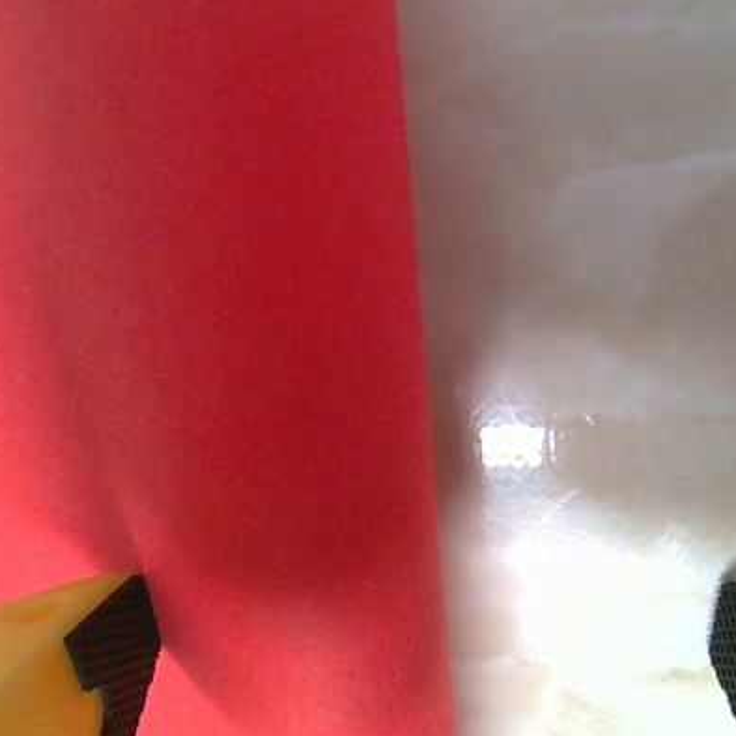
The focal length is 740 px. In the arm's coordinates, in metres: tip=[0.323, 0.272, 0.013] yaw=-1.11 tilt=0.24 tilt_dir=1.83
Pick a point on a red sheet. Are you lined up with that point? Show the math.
Red sheet: pixel (127, 268)
Going straight down, the gripper lands at: (450, 584)
Error right in the image ≈ -0.036 m
Error up in the image ≈ 0.044 m
Image right, in the arm's axes = (cos(yaw), sin(yaw)) = (cos(-1.11), sin(-1.11)) = (0.445, -0.896)
Image up, in the arm's axes = (-sin(yaw), cos(yaw)) = (0.896, 0.445)
Move = error right · image right + error up · image up = -0.036 · (0.445, -0.896) + 0.044 · (0.896, 0.445) = (0.023, 0.052) m
New position = tip + move = (0.323, 0.272) + (0.023, 0.052) = (0.346, 0.324) m
Length of the move = √(0.023² + 0.052²) = 0.057 m
Lined up (within 0.02 m)? 0.057 ≥ 0.02, so no
